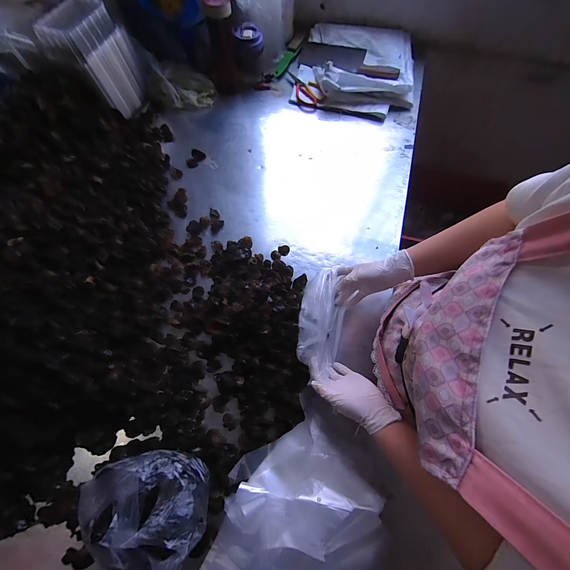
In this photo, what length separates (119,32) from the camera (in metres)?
0.678

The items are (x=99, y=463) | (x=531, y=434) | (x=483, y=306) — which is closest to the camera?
(x=531, y=434)

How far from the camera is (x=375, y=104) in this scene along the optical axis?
2.603 feet

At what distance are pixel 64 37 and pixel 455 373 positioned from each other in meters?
0.984

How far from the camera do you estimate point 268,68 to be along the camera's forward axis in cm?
86.2

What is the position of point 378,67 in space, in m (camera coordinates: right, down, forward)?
(0.296, -0.692, 0.844)

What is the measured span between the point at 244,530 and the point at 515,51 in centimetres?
148.6

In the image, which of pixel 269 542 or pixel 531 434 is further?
pixel 269 542

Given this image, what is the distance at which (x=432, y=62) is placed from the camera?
3.047 ft

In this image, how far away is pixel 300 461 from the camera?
0.482m

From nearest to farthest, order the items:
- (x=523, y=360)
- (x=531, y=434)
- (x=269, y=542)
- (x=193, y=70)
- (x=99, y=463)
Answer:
1. (x=531, y=434)
2. (x=523, y=360)
3. (x=269, y=542)
4. (x=99, y=463)
5. (x=193, y=70)

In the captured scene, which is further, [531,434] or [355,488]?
[355,488]

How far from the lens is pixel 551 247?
0.215 metres

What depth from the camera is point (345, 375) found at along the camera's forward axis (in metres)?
0.527

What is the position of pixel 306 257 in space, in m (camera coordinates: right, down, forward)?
(0.054, -0.067, 0.657)

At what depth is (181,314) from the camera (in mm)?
622

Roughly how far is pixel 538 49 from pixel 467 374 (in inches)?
47.49

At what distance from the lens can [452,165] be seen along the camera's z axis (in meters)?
1.327

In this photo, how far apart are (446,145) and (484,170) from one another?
0.876 feet

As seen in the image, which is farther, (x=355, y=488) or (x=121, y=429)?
(x=121, y=429)

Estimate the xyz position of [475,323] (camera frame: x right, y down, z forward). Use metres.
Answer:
(0.175, 0.035, 0.244)

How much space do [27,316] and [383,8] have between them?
4.109 ft

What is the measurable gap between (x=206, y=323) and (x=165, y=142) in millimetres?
553
